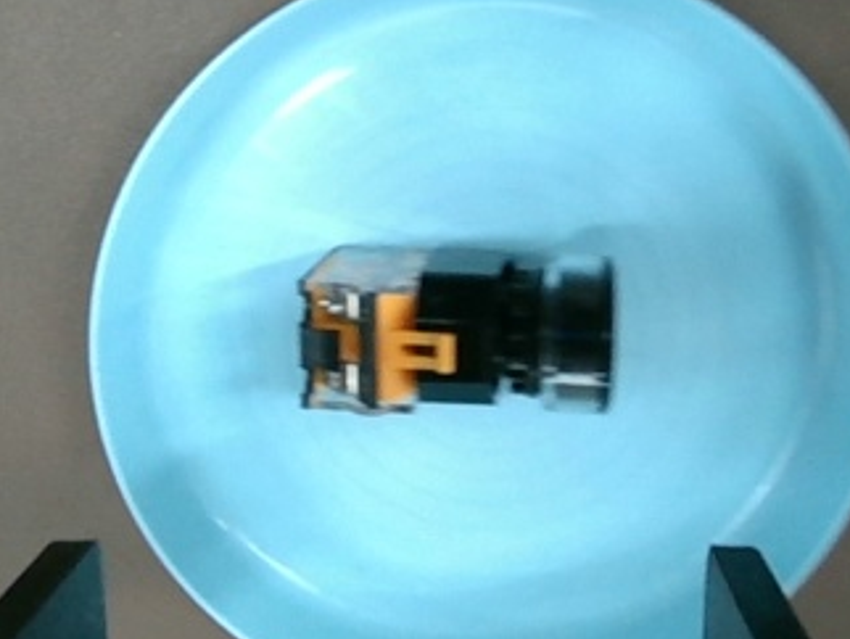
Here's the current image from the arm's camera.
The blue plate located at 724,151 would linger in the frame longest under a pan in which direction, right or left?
right
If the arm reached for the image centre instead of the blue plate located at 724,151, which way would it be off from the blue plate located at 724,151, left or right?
left
